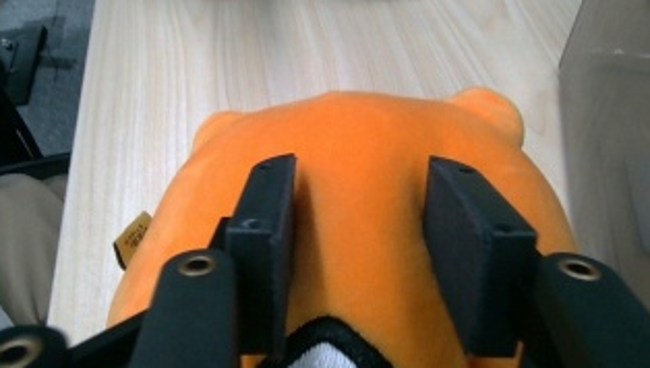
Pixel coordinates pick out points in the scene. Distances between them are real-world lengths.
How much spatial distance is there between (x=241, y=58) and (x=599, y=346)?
0.240 m

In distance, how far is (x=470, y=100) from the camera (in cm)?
12.9

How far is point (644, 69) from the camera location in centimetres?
14.7

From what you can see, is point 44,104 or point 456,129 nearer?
point 456,129

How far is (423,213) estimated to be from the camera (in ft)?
0.305

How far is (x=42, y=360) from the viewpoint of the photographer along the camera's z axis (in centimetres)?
5.1

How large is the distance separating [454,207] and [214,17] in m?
0.247

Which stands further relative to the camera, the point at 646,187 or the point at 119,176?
the point at 119,176

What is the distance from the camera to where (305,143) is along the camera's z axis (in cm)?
10.0

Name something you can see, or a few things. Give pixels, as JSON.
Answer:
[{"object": "orange plush toy", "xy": [355, 160]}]

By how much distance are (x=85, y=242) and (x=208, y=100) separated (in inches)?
3.73

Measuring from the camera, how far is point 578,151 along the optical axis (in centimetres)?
20.3

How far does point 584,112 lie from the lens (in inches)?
7.84

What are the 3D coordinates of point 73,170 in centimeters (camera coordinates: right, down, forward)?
(-12.7, -0.7, 22.3)

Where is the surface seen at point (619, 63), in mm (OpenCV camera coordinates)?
(110, -45, 166)

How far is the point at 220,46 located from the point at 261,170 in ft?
0.659

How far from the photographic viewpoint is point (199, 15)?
281mm

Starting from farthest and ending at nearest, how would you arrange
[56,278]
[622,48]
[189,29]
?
[189,29] → [56,278] → [622,48]
